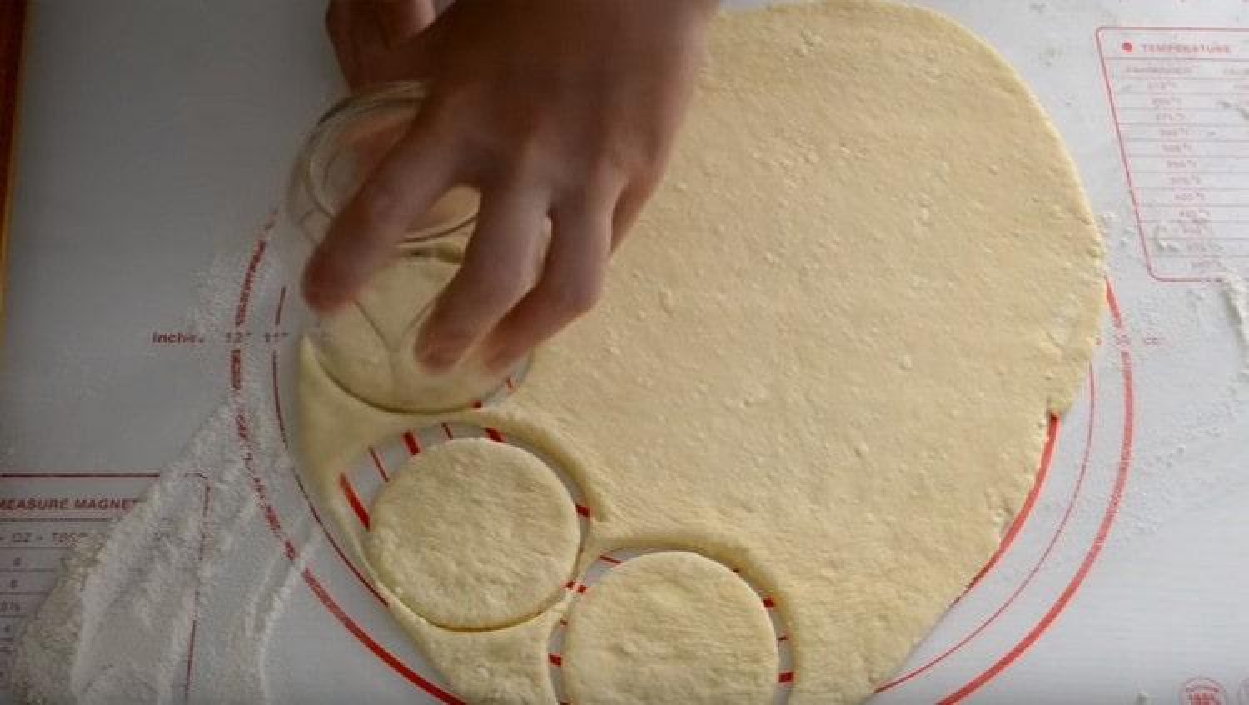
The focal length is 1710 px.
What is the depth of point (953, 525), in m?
0.52
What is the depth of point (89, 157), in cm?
57.9
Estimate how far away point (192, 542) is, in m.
0.52
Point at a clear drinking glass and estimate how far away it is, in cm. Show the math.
Position in the image: (407, 280)
Endpoints: (350, 97), (417, 410)
Size in pixels = √((417 − 350)² + (410 − 97)²) = 320 px
True size ≈ 9.8 cm
Depth = focal length × true size ÷ size in pixels = 1710 × 9.8 ÷ 320 = 52.4 cm
